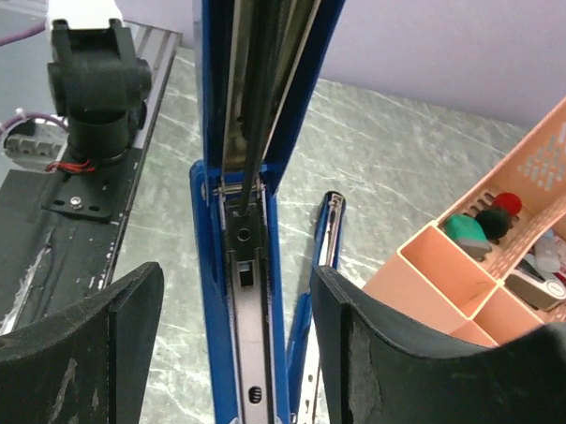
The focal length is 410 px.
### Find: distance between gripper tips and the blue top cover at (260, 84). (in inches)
about 2.8in

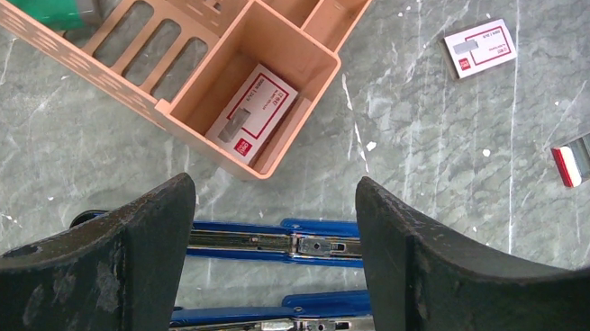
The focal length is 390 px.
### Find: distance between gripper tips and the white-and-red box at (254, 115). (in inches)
about 5.5in

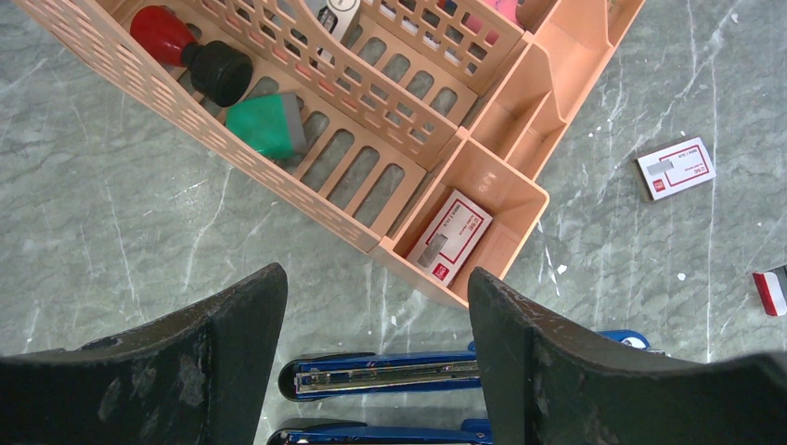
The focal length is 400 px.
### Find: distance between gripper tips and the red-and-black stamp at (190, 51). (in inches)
about 8.9in

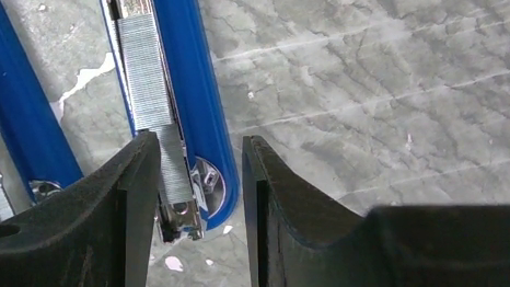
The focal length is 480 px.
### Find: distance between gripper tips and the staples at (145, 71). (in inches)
about 1.2in

